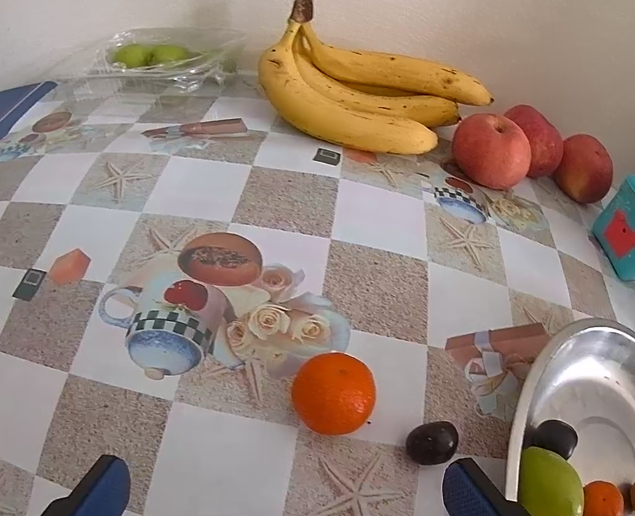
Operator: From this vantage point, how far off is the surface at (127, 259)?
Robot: 22.3 cm
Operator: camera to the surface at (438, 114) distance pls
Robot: 33.3 cm
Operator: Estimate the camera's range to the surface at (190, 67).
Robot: 29.5 cm
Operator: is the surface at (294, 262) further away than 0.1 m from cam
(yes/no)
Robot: yes
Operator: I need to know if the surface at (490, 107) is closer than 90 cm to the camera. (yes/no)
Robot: yes
